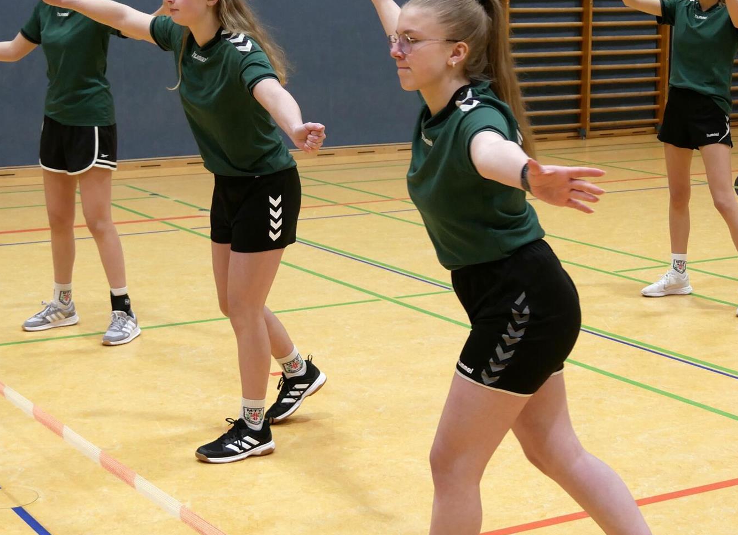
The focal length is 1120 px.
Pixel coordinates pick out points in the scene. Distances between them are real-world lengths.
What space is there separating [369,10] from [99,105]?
7.43m

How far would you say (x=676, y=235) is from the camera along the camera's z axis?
5.99 m

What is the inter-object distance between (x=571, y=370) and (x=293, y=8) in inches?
308

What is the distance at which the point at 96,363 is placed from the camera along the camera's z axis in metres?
4.85

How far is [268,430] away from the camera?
3.84 metres

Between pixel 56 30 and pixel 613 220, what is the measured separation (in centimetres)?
465

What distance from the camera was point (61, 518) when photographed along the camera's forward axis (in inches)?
128

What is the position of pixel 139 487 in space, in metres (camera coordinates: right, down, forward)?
(-0.63, 0.61, 3.06)

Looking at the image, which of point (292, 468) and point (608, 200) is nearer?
point (292, 468)

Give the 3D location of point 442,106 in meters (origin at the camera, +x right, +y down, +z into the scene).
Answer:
(0.16, -0.35, 2.44)

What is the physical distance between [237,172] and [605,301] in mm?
2774

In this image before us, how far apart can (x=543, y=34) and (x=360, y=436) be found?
403 inches

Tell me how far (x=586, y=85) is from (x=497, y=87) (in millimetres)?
11515

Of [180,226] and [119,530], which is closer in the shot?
[119,530]

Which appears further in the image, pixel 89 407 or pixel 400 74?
pixel 89 407

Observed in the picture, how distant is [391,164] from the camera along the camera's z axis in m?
11.7

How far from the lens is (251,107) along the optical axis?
3.64 metres

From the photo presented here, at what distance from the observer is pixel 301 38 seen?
38.8 feet

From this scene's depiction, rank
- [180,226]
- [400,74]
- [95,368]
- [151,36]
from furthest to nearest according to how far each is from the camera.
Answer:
[180,226], [95,368], [151,36], [400,74]

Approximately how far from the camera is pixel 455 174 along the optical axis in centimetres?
233

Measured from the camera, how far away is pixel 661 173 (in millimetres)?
10823

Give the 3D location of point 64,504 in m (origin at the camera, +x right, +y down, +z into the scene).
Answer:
(-0.92, 0.72, 3.35)

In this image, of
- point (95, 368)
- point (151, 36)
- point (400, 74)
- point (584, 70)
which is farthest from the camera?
point (584, 70)
